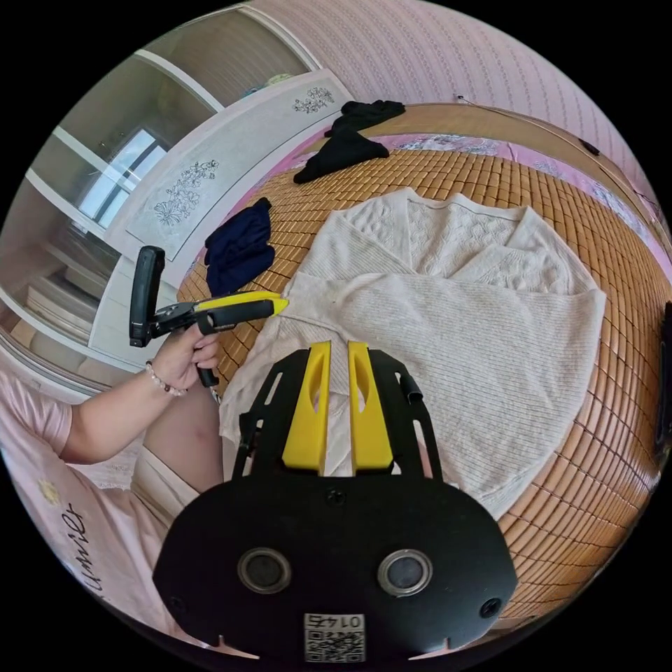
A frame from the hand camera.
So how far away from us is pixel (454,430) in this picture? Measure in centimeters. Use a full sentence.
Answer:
Relative to the camera, pixel (454,430) sits at a depth of 16.2 centimeters.
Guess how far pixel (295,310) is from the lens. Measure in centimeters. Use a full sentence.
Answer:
Measured from the camera, pixel (295,310) is 30.1 centimeters away.
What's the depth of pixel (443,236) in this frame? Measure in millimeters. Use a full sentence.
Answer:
The range from the camera to pixel (443,236) is 242 millimeters.
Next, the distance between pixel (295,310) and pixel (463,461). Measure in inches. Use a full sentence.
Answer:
The direct distance between pixel (295,310) and pixel (463,461) works out to 11.6 inches.
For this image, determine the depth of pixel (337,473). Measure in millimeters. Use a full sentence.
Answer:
The camera sees pixel (337,473) at a depth of 194 millimeters.
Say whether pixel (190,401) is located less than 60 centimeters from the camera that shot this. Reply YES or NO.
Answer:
YES
